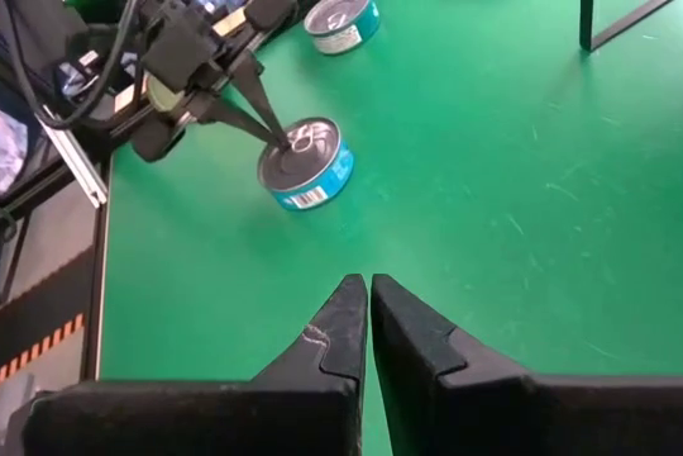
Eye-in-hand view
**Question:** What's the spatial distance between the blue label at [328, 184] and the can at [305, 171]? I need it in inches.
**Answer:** 0.9 inches

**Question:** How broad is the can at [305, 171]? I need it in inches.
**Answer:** 3.2 inches

